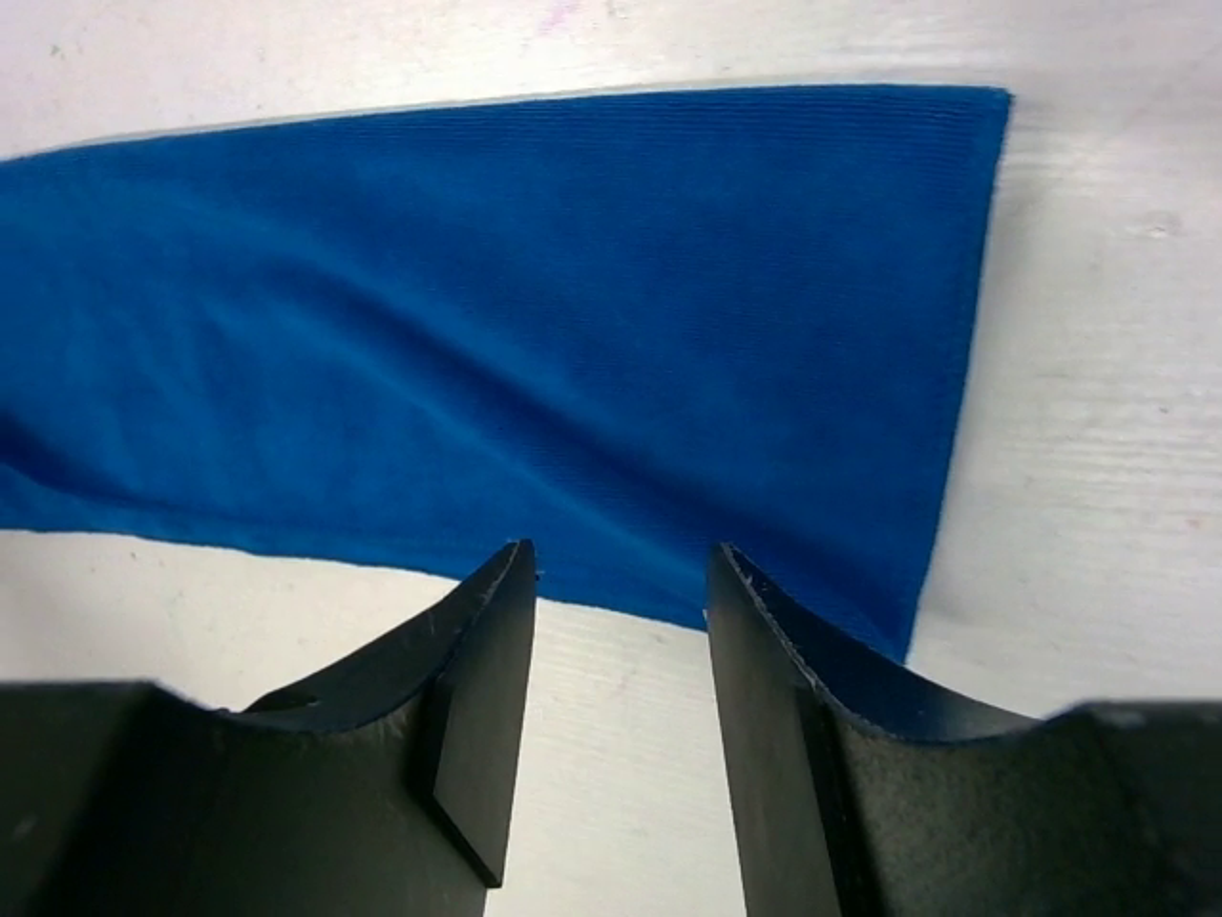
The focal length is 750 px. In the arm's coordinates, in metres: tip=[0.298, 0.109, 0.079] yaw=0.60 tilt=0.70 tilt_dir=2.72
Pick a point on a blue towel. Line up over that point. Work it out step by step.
Blue towel: pixel (535, 325)
Going straight down, the gripper lands at: (717, 471)
Error right in the picture ≈ -0.053 m
Error up in the picture ≈ 0.038 m
Picture right, in the arm's axes = (cos(yaw), sin(yaw)) = (cos(0.60), sin(0.60)) = (0.825, 0.565)
Picture up, in the arm's axes = (-sin(yaw), cos(yaw)) = (-0.565, 0.825)
Move = error right × picture right + error up × picture up = -0.053 × (0.825, 0.565) + 0.038 × (-0.565, 0.825) = (-0.065, 0.001) m
Goal = tip + move = (0.298, 0.109) + (-0.065, 0.001) = (0.233, 0.110) m
Length of the move = √((-0.065)² + 0.001²) = 0.065 m
Lined up to begin with (within 0.02 m)? 0.065 ≥ 0.02, so no
